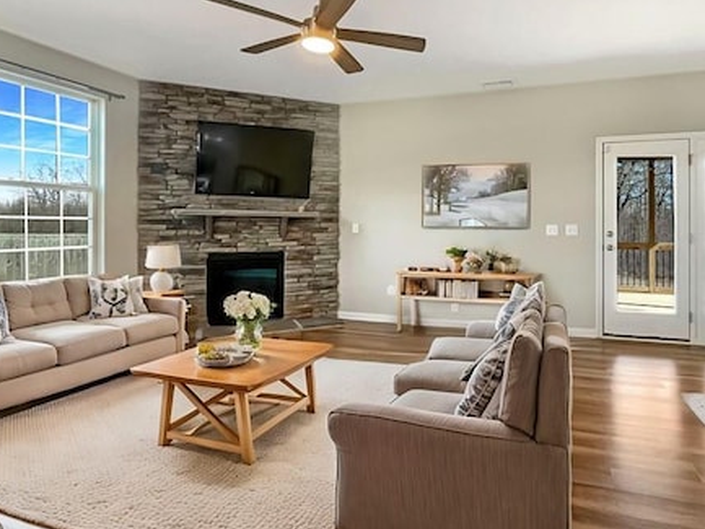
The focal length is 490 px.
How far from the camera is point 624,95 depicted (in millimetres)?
4881

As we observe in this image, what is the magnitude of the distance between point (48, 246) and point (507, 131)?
4881mm

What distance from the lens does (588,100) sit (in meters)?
5.06

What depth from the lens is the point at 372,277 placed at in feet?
21.2

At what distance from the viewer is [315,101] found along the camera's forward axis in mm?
6303

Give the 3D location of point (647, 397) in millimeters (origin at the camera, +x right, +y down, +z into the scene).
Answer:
(2177, 985, 3440)

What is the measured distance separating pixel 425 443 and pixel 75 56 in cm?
503

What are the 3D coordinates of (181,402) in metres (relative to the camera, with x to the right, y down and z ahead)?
(-1.17, 0.96, 3.78)

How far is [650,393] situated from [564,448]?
2.54 m

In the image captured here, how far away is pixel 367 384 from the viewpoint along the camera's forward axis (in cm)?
403

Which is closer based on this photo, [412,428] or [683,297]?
[412,428]

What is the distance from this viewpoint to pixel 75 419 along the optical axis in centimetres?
354

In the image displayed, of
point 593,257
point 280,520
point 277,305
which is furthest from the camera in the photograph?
point 277,305

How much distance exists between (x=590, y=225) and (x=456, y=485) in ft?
14.2

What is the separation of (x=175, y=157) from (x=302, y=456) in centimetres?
410

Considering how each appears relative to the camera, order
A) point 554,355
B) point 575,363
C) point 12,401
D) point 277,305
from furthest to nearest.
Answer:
point 277,305, point 575,363, point 12,401, point 554,355

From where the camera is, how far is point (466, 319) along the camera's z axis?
19.4ft

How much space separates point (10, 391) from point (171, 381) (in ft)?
4.15

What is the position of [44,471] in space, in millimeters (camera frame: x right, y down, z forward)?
(-1530, 1031, 2846)

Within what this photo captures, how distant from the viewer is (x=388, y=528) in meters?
1.85

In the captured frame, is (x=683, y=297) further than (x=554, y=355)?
Yes

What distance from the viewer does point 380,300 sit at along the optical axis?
644cm

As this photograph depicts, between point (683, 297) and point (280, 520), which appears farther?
point (683, 297)
